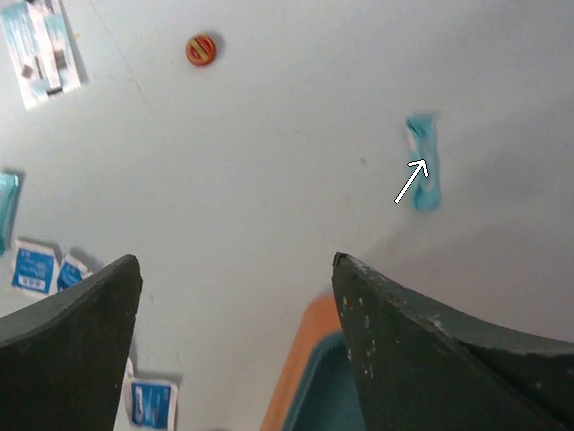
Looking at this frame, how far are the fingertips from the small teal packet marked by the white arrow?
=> 0.226 metres.
